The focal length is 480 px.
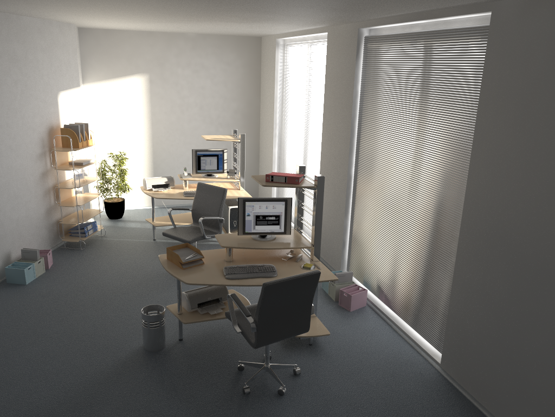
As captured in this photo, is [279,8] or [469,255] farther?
[279,8]

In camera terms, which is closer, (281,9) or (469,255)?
(469,255)

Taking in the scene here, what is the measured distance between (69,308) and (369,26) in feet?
14.1

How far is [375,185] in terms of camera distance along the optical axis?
522 centimetres

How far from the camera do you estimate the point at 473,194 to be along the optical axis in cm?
369

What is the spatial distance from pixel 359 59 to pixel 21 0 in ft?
10.9

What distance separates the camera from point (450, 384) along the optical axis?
4.03 m

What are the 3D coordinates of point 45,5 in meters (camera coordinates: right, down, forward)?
(-2.16, -1.89, 4.47)

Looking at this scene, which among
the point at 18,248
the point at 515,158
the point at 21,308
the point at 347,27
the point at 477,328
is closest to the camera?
the point at 515,158

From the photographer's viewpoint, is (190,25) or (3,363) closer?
(3,363)

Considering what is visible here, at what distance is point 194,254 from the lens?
448 centimetres

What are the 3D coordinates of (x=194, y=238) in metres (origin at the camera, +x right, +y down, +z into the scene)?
(-0.98, 0.35, 5.66)

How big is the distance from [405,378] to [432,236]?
4.12ft

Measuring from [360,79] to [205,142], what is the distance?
13.0ft

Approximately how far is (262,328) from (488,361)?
1739 millimetres

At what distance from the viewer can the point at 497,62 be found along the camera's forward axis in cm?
338

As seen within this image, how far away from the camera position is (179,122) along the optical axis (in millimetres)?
8406

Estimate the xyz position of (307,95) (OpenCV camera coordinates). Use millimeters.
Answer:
(428, -1607, 6836)

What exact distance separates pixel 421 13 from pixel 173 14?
98.8 inches

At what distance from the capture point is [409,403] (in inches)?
149

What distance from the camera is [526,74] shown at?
124 inches

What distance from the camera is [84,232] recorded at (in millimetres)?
6715

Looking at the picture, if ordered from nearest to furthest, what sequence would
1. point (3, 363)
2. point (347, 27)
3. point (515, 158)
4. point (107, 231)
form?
point (515, 158)
point (3, 363)
point (347, 27)
point (107, 231)
